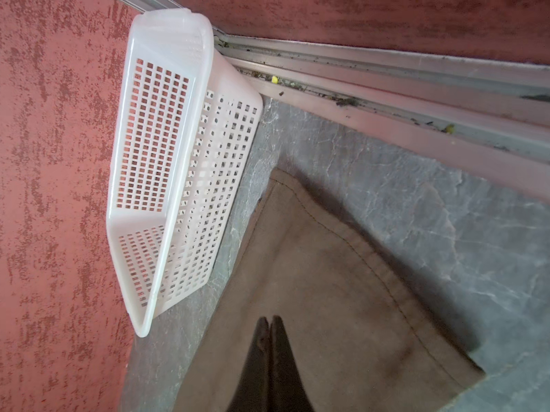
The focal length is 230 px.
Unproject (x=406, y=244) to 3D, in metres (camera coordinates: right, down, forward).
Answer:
(0.098, 0.027, 0.180)

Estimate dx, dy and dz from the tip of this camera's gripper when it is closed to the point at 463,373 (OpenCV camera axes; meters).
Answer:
(0.118, 0.046, 0.052)

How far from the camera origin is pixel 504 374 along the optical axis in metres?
0.145

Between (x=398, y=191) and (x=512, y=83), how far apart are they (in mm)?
108

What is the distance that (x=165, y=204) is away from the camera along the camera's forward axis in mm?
465

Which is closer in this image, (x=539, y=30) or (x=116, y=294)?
(x=539, y=30)

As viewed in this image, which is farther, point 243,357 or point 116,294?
point 116,294

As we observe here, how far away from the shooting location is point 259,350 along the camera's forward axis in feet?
0.248

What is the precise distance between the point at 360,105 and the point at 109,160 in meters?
0.447

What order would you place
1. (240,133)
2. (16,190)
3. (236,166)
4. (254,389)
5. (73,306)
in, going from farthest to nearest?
(73,306), (16,190), (236,166), (240,133), (254,389)

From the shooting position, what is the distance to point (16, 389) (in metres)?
0.523

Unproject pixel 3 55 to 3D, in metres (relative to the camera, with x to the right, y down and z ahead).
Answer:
(-0.366, -0.190, 0.292)

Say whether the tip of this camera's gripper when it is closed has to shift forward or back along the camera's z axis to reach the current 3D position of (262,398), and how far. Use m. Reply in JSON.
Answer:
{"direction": "back", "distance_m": 0.035}

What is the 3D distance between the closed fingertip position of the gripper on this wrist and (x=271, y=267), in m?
0.171

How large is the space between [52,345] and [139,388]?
0.756 ft

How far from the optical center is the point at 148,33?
0.305 m

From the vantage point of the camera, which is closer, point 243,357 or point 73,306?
point 243,357

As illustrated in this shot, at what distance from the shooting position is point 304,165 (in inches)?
9.58

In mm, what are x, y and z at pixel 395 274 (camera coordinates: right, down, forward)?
(89, 47, 178)

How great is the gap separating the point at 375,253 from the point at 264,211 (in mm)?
127

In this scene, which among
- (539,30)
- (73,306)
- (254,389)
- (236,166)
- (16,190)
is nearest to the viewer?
(254,389)

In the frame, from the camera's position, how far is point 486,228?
0.150 m

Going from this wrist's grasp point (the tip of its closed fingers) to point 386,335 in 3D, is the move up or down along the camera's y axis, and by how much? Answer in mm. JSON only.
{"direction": "down", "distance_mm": 42}

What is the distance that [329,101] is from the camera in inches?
9.68

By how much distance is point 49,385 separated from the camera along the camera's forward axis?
1.890 feet

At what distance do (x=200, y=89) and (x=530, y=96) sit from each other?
0.244 metres

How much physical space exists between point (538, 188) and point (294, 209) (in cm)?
16.9
